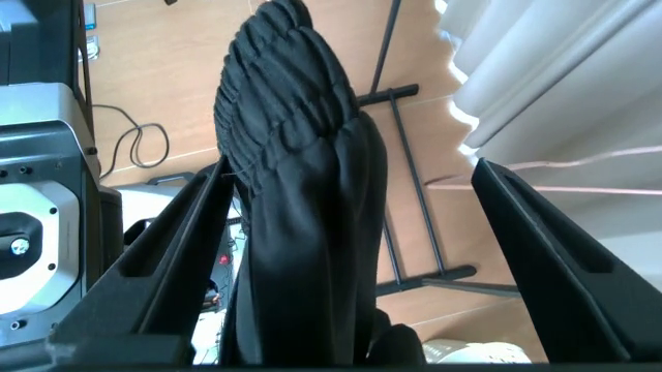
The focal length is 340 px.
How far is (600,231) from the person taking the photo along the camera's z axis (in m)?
0.967

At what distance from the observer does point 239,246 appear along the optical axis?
1015 mm

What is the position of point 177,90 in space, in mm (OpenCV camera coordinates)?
(-631, -403, 1377)

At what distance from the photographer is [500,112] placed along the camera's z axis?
3.865 feet

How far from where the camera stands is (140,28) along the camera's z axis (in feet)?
4.715

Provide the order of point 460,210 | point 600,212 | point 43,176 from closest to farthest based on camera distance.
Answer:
point 43,176
point 600,212
point 460,210

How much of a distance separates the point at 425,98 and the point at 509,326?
3.181 ft

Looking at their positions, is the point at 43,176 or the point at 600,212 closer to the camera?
the point at 43,176

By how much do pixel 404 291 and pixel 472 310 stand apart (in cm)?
26.3

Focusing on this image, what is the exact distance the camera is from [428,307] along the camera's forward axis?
125.3cm

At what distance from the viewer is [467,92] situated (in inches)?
52.35

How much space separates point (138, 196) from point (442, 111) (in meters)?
1.213

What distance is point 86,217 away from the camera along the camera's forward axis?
0.392m

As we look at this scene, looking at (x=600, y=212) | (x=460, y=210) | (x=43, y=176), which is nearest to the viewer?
(x=43, y=176)

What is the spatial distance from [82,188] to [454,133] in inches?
52.46

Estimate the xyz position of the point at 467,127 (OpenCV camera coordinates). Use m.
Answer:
(0.592, -0.253, 1.415)

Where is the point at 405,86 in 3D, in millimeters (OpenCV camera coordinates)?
(337, -438, 1443)

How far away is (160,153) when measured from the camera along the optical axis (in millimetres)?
1308

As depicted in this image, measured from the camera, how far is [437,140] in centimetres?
140.2

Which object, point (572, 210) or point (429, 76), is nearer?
point (572, 210)

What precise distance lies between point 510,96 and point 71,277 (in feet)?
4.069

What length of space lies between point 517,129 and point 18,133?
1.304 m

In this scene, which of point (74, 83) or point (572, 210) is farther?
point (572, 210)
